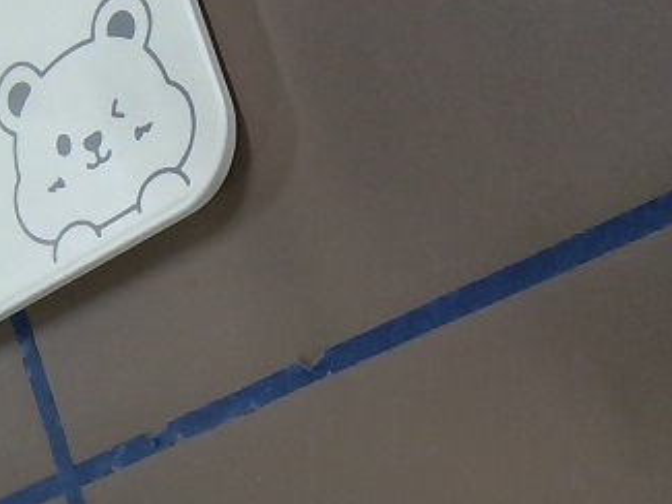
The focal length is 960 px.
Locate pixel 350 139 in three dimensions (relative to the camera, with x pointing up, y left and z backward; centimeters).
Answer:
(4.1, -0.6, -35.7)

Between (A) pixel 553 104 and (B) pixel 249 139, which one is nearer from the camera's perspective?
(A) pixel 553 104

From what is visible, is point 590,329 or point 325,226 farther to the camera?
point 325,226

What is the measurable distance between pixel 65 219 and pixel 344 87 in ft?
0.466

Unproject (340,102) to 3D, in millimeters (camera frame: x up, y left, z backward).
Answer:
(55, -2, -361)

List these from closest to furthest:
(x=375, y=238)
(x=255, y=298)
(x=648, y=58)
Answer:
1. (x=648, y=58)
2. (x=375, y=238)
3. (x=255, y=298)

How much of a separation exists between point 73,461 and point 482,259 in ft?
0.674

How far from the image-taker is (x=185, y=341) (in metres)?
0.391

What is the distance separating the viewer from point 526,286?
0.319m

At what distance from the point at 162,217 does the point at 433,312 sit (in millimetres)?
119

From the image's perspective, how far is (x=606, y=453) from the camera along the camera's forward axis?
0.301m

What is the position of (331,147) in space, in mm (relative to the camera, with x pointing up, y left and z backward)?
(39, 1, -361)

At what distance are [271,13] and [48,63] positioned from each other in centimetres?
11.4

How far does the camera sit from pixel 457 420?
0.329 m

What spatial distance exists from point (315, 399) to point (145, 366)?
8.2cm

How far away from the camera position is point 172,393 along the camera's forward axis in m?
0.393

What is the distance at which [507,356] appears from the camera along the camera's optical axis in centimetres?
32.1

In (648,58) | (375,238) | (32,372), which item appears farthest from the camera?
(32,372)

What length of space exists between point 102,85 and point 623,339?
9.55 inches

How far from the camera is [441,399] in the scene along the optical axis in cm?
33.3

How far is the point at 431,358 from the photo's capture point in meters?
0.335

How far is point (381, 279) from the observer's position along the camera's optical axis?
0.347m

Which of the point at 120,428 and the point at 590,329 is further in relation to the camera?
the point at 120,428
